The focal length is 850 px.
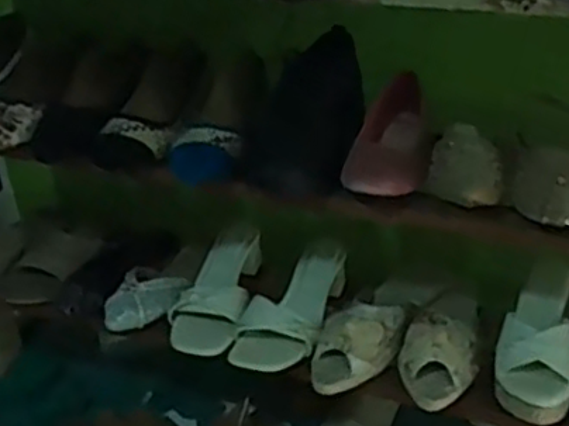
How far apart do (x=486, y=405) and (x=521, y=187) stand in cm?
25.8

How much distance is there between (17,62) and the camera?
1.120 m

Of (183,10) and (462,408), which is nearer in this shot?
(462,408)

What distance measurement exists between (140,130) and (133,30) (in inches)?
9.10

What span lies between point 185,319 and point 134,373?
1.333 ft

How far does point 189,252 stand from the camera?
122.5cm

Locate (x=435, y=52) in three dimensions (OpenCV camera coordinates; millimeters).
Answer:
(194, -205, 1091)

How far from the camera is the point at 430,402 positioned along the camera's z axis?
0.918 metres

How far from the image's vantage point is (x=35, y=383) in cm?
141.4

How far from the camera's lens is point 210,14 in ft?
3.521

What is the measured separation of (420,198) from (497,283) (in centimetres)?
31.6

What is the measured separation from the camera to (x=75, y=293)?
112.4 centimetres

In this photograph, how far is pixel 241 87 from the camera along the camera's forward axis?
957 millimetres

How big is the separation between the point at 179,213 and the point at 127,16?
1.083 ft

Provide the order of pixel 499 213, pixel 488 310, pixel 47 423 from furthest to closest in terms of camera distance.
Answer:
pixel 47 423 > pixel 488 310 > pixel 499 213

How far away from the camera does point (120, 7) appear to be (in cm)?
110.1

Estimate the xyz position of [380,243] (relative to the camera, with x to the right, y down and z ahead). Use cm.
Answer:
(14.9, 4.8, 130.7)

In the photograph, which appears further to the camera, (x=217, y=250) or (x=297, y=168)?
(x=217, y=250)

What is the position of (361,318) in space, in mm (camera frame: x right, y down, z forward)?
(88, 121, 968)

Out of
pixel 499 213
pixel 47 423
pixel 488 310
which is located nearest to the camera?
pixel 499 213

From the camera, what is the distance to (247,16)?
3.500 feet

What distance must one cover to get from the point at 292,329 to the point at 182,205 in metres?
0.372
